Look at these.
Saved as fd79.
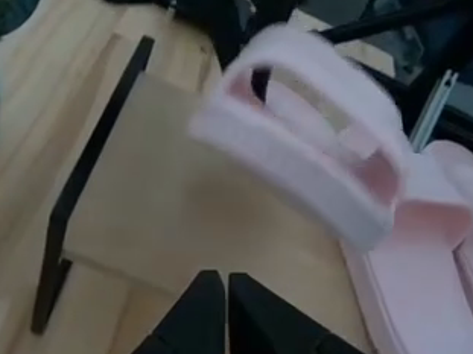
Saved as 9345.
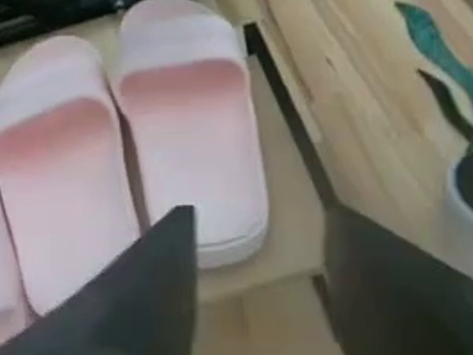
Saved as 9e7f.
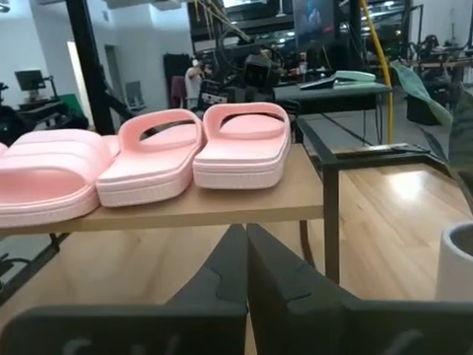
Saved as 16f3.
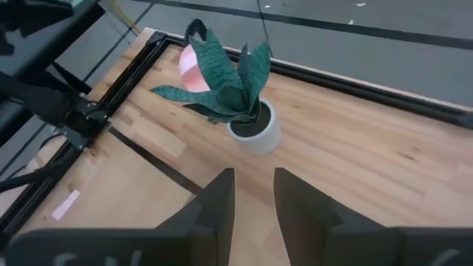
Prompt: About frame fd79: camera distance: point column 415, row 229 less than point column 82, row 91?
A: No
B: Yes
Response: B

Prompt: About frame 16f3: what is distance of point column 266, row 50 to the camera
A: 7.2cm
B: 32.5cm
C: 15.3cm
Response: B

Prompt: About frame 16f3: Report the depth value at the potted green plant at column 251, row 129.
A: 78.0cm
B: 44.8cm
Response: B

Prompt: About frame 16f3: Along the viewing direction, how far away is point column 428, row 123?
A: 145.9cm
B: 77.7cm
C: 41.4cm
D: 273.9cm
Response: C

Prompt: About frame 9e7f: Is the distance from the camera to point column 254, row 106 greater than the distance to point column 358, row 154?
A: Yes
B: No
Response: B

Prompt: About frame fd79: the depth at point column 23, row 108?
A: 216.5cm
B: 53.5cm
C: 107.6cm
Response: B

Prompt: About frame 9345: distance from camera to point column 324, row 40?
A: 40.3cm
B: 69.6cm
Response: B

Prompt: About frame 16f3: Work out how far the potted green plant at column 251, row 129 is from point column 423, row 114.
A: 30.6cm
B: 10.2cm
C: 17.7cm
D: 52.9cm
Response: A

